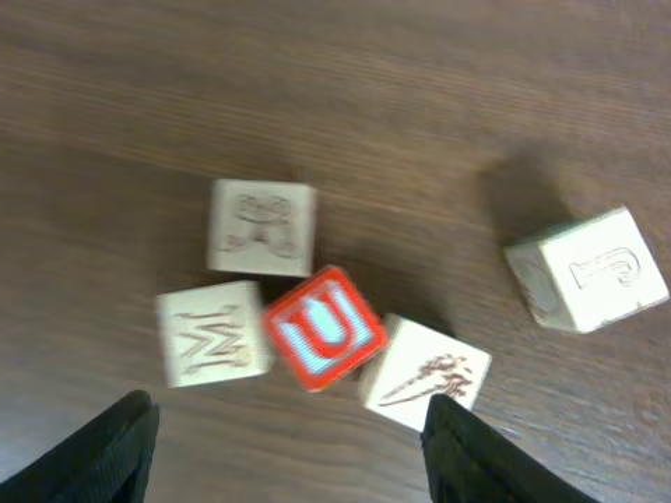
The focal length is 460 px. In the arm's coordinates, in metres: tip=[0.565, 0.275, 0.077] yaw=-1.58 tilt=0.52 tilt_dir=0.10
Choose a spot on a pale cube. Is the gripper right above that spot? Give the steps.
Pale cube: at (217, 350)
Spot straight below the gripper: (297, 375)
Gap right in the picture ~ -0.026 m
Gap up in the picture ~ 0.007 m
Picture right, in the arm's axes = (cos(yaw), sin(yaw)) = (cos(-1.58), sin(-1.58)) = (-0.009, -1.000)
Picture up, in the arm's axes = (-sin(yaw), cos(yaw)) = (1.000, -0.009)
Move = gap right * picture right + gap up * picture up = -0.026 * (-0.009, -1.000) + 0.007 * (1.000, -0.009) = (0.007, 0.026) m
Target = tip + move = (0.565, 0.275) + (0.007, 0.026) = (0.572, 0.301) m
Length of the move = sqrt(0.007**2 + 0.026**2) = 0.027 m
Lined up (within 0.02 m)? 0.027 >= 0.02, so no
